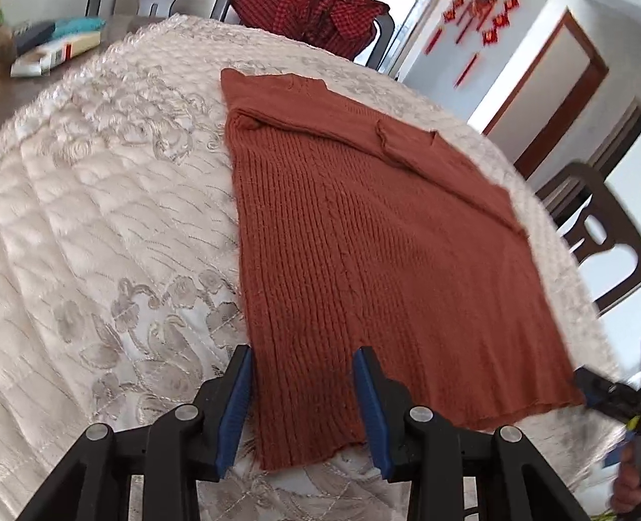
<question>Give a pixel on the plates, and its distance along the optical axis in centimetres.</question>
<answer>This photo doesn't show any plates.</answer>
<question>Depth estimate for the spot at (x=155, y=501), please. (in centimetres) Tell me briefly.</question>
<answer>Around 4 cm.</answer>
<question>Give a pixel on a rust sweater, and its distance along the optical axis in centimetres.</question>
<answer>(x=359, y=239), 19 cm</answer>
